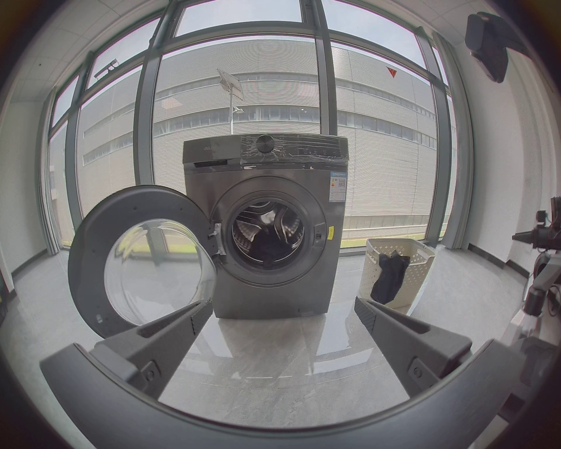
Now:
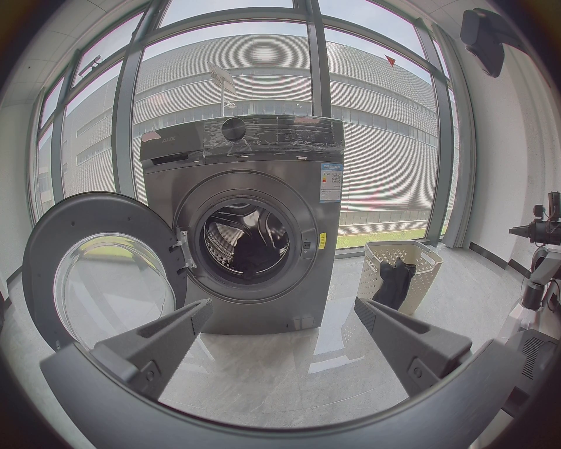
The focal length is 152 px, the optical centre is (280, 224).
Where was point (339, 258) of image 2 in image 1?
[344, 256]
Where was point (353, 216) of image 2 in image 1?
[357, 220]
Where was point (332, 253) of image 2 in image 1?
[338, 248]
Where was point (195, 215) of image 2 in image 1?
[229, 211]
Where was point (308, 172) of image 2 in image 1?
[320, 178]
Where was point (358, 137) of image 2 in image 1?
[362, 142]
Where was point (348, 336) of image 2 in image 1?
[352, 322]
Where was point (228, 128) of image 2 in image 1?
[260, 143]
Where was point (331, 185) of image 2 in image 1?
[338, 188]
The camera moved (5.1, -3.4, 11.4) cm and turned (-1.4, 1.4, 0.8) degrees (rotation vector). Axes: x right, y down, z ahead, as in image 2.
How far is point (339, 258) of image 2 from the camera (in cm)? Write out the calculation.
In image 1: (344, 256)
Lens distortion: small
Corrected for the turn = (344, 256) rotated by (1.4, -1.4, -0.8) degrees = (340, 251)
Parallax in y = 251 − 258 = -7 px, too small to triangulate
Estimated depth ≈ 121.4 cm
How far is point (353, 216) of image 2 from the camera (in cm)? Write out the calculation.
In image 1: (357, 220)
Lens distortion: small
Corrected for the turn = (357, 220) rotated by (1.4, -1.4, -0.8) degrees = (352, 215)
Parallax in x = 352 − 353 = -1 px, too small to triangulate
Estimated depth ≈ 117.2 cm
